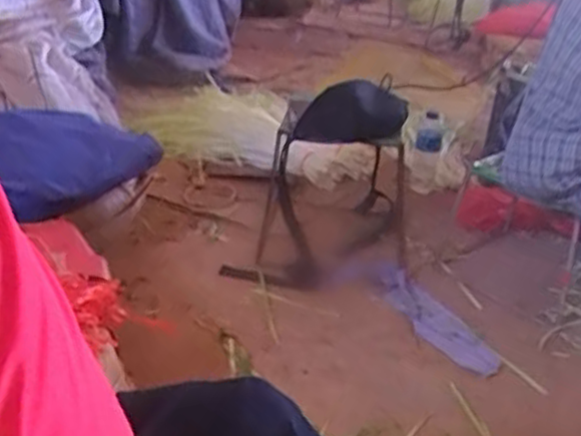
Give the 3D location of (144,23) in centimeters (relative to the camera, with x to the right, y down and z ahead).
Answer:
(-48.1, -64.2, 241.5)

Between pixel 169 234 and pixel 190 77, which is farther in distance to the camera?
pixel 190 77

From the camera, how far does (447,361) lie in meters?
1.245

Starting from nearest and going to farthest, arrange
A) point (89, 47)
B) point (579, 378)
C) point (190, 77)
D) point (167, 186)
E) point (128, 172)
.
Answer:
point (579, 378), point (128, 172), point (167, 186), point (89, 47), point (190, 77)

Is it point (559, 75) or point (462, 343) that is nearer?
point (559, 75)

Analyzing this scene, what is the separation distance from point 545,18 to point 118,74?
56.20 inches

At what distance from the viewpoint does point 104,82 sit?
1971mm

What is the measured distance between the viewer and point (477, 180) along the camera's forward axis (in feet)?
6.095

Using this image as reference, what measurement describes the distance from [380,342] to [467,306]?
0.258m

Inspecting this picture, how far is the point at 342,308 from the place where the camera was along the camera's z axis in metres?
1.327

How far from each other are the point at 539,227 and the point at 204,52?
1.348 metres

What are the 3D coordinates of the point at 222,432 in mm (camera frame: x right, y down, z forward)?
(-49, 154, 527)

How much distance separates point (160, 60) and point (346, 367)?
1616 mm

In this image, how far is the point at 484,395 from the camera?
1184mm

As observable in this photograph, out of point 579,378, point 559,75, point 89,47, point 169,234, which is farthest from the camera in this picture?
point 89,47

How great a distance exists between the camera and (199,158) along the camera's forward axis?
1.882 metres

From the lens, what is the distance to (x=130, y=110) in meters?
2.166

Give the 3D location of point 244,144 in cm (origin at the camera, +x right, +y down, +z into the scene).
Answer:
(-12.1, -19.5, 194.0)

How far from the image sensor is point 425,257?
63.03 inches

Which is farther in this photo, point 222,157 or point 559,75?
point 222,157

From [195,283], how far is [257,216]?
0.787 feet

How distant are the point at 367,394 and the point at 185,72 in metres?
1.644

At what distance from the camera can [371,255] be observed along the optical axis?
1.675 metres
